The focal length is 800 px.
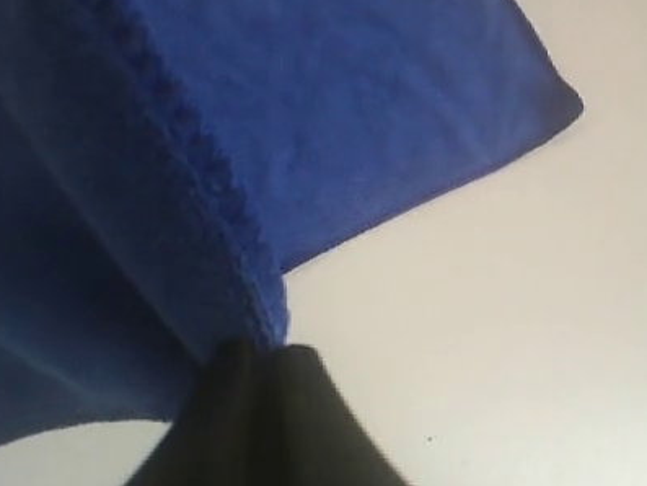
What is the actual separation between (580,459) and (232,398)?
378 millimetres

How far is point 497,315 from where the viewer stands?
1.416ft

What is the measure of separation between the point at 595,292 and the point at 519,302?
55 millimetres

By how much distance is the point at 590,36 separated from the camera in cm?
51.3

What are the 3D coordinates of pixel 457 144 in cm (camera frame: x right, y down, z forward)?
(7.2, -5.4, 44.1)

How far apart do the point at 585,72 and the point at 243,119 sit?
239mm

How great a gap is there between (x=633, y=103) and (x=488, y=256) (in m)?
0.162

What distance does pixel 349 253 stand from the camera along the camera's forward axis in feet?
1.309

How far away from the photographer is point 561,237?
0.464m

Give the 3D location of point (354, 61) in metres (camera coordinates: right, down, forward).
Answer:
(0.016, -0.095, 0.418)

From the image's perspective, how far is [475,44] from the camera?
463mm

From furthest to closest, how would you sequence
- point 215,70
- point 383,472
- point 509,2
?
1. point 509,2
2. point 215,70
3. point 383,472

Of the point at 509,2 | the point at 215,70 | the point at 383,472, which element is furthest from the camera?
the point at 509,2

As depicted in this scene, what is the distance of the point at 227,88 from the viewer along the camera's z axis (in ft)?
1.243

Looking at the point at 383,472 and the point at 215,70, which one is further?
the point at 215,70

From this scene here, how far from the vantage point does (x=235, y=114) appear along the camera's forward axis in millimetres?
378

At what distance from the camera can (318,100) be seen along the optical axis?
0.401 m

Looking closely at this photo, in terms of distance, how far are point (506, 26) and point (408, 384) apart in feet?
0.730

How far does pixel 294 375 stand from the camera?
10.4cm

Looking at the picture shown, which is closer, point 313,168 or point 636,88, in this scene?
point 313,168

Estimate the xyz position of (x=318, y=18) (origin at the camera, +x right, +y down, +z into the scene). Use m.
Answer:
(-0.002, -0.117, 0.413)

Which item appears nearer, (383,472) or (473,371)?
(383,472)

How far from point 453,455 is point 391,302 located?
78mm
